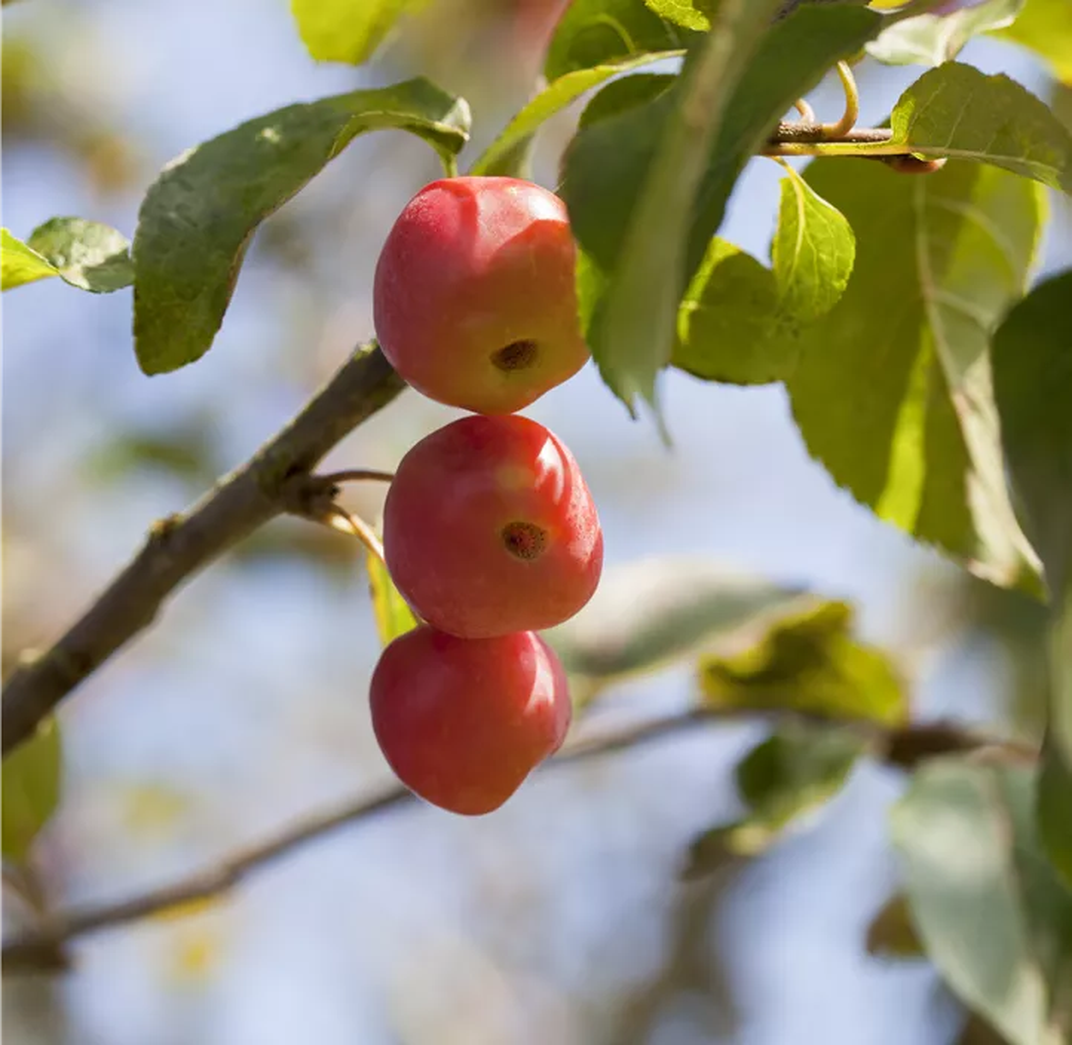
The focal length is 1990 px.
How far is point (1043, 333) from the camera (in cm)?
21.1
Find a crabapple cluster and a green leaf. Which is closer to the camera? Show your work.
Crabapple cluster: at (481, 489), depth ≈ 23.0 cm
Green leaf: at (921, 354), depth ≈ 29.9 cm
Depths: 23.0 < 29.9
Closer: crabapple cluster
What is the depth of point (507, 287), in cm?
21.8
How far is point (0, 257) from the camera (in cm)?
23.8
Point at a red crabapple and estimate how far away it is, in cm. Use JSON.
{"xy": [480, 294], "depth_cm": 21.8}
